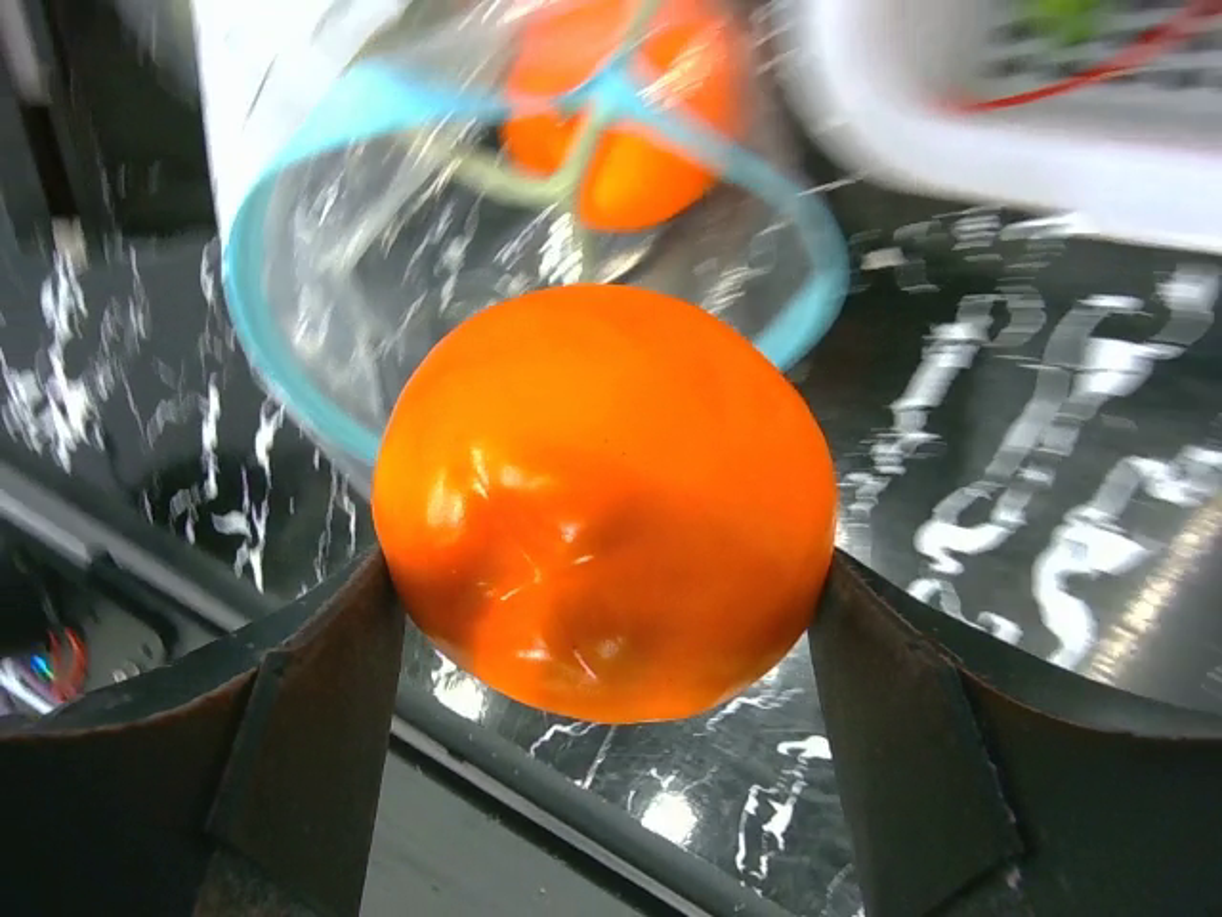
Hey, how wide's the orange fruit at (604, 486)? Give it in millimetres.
My estimate is 78 mm.
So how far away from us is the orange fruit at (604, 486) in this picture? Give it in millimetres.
109 mm.
